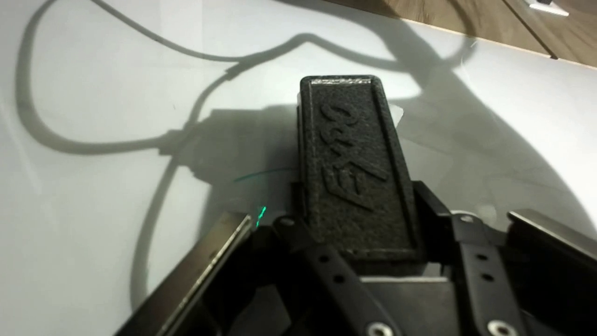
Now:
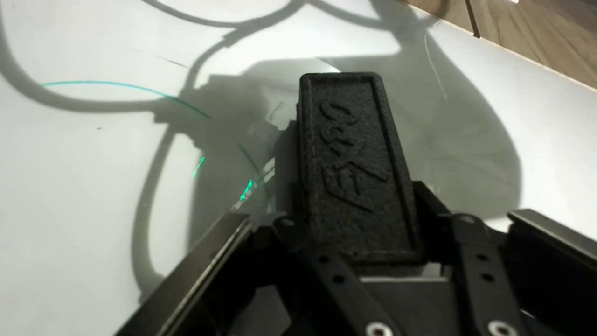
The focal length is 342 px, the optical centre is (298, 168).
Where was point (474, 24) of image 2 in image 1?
[545, 47]
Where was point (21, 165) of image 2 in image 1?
hidden
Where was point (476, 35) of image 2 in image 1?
[554, 57]
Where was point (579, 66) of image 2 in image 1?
out of view
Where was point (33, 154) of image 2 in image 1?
hidden
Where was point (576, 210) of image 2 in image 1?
out of view
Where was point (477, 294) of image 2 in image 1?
on the gripper
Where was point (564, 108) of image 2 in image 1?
out of view
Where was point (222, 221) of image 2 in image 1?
on the gripper
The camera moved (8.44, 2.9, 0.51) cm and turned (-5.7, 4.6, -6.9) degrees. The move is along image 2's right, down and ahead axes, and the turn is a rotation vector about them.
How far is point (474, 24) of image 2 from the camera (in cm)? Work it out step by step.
In image 1: (545, 47)
Lens distortion: small
Without the rotation = (545, 47) rotated by (5.7, -4.6, 6.9) degrees = (527, 44)
Shift in x = 527 - 474 = 53 px
Pixels from centre = 527 - 298 = 229 px
Depth = (focal length * move right - pixels from centre * move ahead) / shift = (342 * 8.44 - 229 * 0.51) / 53 = (2886.48 - 116.79) / 53 = 2769.69 / 53 = 52.3 cm
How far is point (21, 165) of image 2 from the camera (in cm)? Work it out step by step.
In image 1: hidden, so can't triangulate
Depth by eye ~ 15.1 cm
